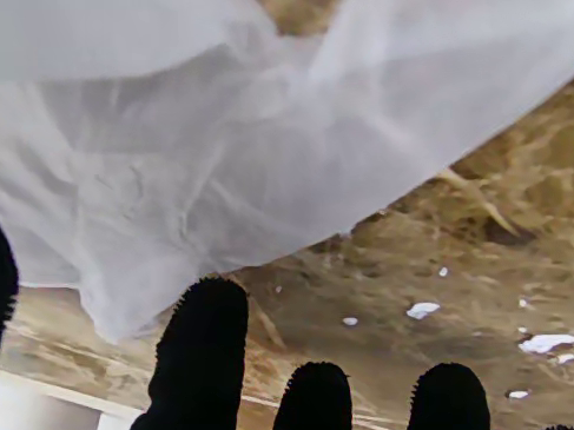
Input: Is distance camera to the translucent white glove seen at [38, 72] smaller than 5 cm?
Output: No
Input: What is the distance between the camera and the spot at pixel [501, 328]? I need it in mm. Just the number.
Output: 173
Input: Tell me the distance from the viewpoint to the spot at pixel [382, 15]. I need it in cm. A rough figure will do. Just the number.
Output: 9
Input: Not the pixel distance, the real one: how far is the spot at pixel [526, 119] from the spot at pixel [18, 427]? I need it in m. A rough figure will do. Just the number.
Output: 0.33
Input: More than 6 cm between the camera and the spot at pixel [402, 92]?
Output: Yes
